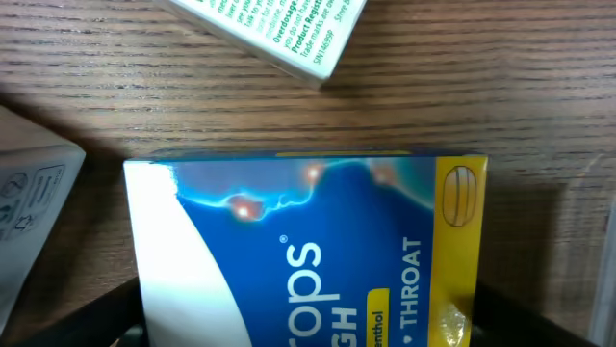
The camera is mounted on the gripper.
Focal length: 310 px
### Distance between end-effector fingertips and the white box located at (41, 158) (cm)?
~7.6 centimeters

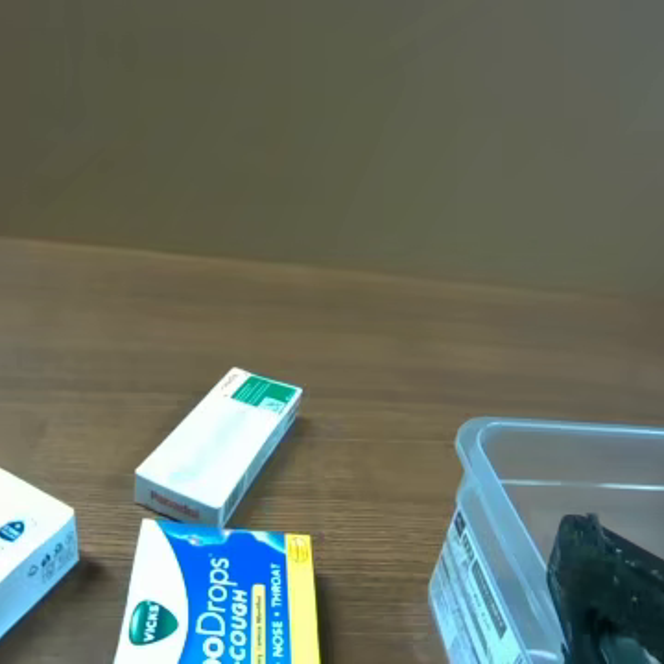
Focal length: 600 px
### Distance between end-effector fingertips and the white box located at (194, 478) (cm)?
~21.7 centimeters

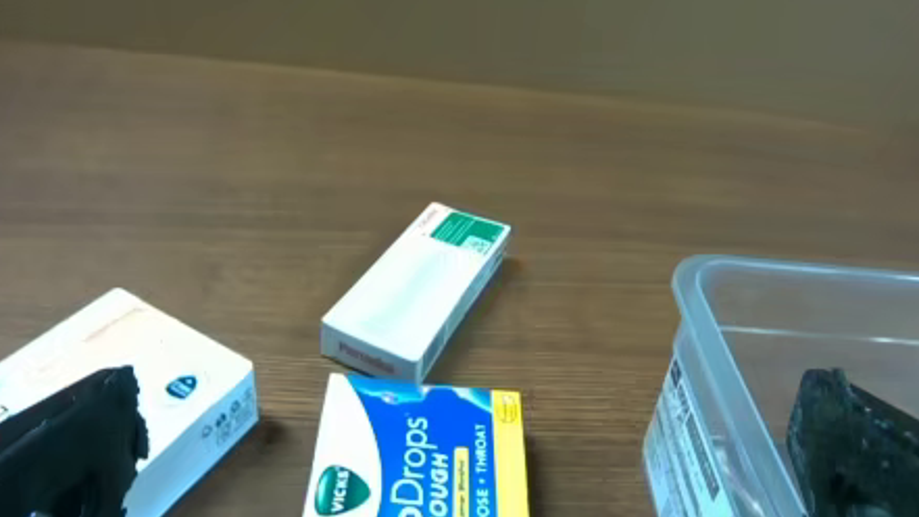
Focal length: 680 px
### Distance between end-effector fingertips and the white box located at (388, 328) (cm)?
~21.6 centimeters

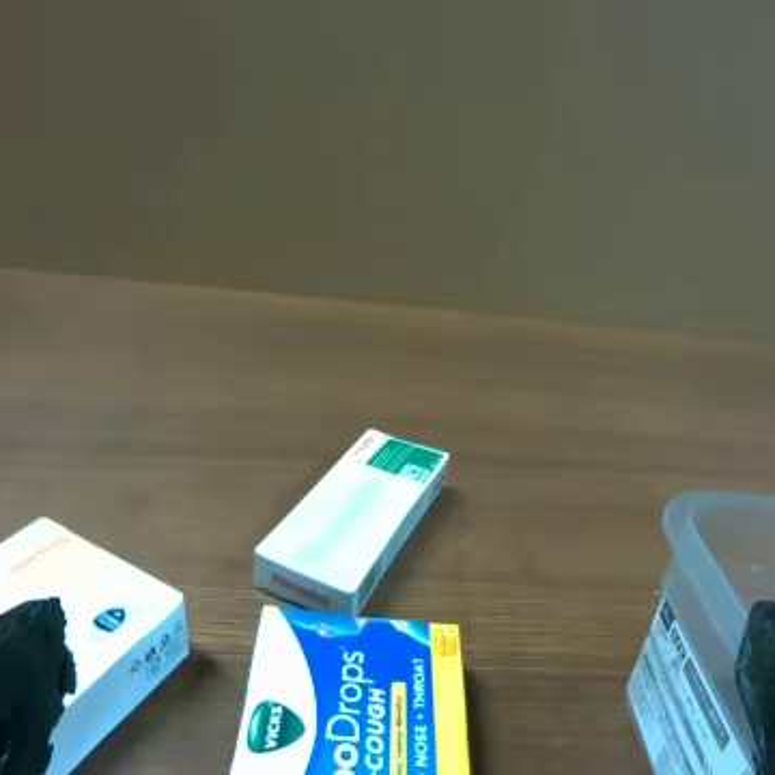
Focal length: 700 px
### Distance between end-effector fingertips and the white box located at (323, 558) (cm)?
~21.7 centimeters

